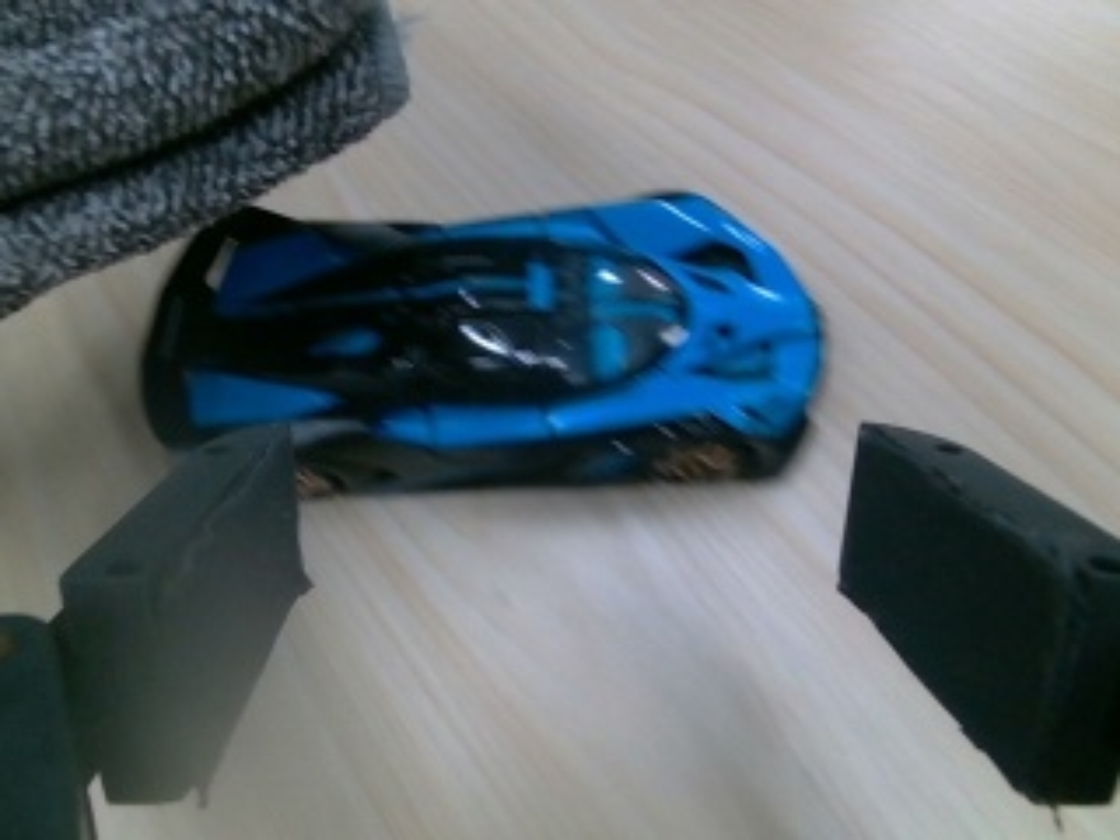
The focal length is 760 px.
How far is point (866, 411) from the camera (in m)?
0.175
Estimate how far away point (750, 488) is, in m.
0.169
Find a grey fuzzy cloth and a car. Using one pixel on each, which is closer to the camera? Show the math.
Grey fuzzy cloth: at (68, 127), depth ≈ 10.9 cm
Car: at (575, 344), depth ≈ 16.3 cm
Depths: 10.9 < 16.3
Closer: grey fuzzy cloth
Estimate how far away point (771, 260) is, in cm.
17.7
